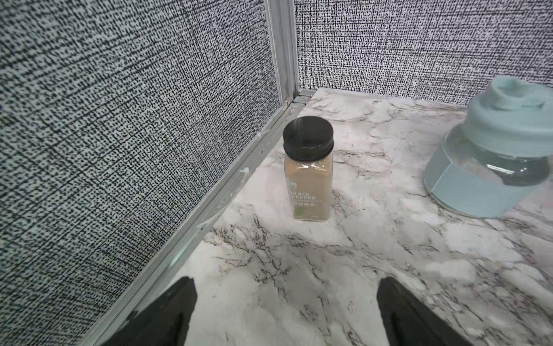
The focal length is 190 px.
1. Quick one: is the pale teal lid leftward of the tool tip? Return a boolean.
False
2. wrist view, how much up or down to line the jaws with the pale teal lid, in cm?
up: 5.6
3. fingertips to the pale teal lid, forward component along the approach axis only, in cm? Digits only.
7.9
